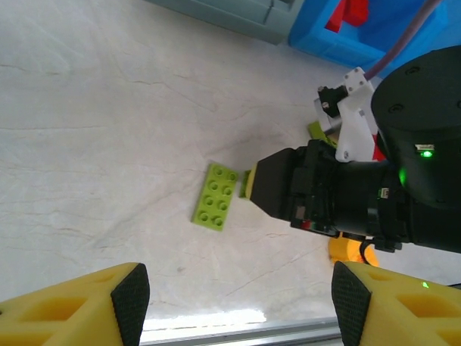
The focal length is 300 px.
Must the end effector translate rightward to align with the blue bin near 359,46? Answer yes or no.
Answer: yes
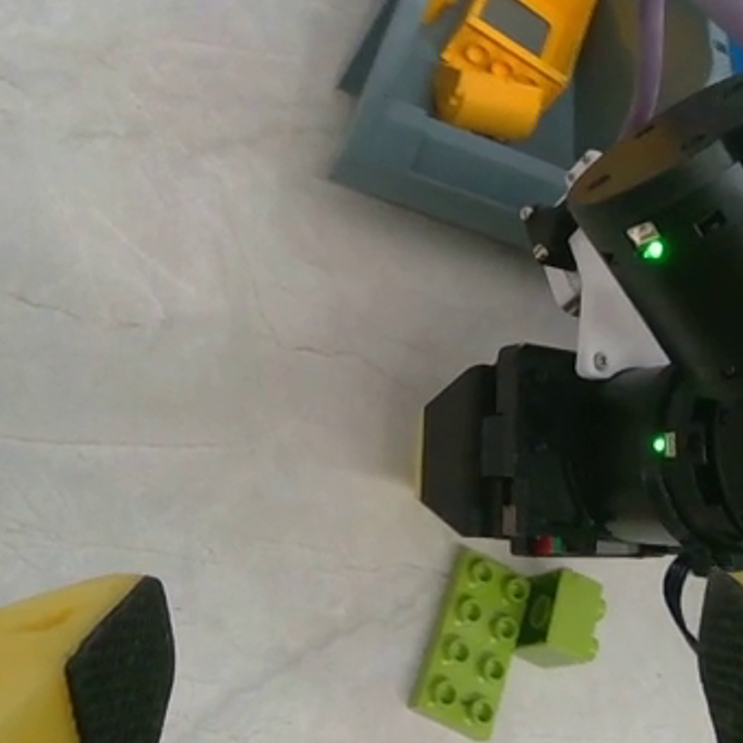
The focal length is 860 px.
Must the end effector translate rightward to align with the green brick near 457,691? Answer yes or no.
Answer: yes
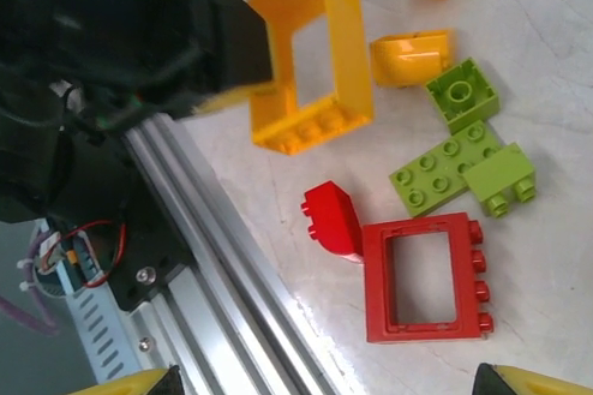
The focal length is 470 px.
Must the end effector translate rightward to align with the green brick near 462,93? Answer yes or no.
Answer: yes
